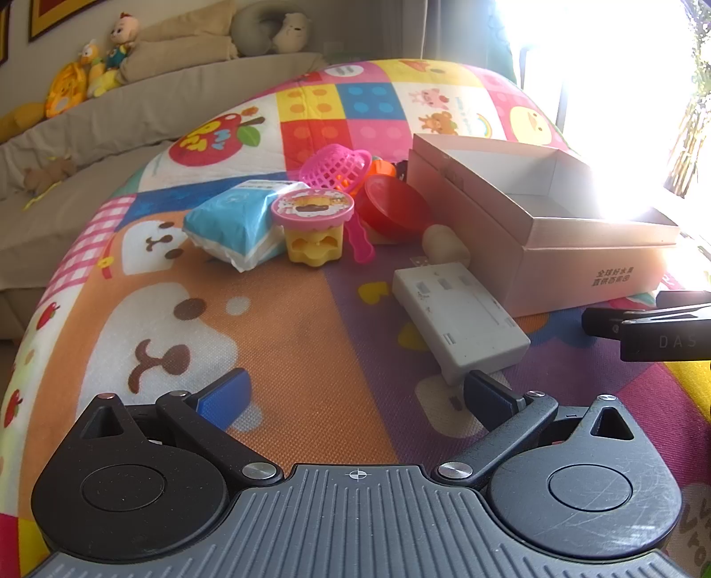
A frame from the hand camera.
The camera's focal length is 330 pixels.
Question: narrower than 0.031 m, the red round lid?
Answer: no

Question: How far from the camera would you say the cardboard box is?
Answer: around 0.161 m

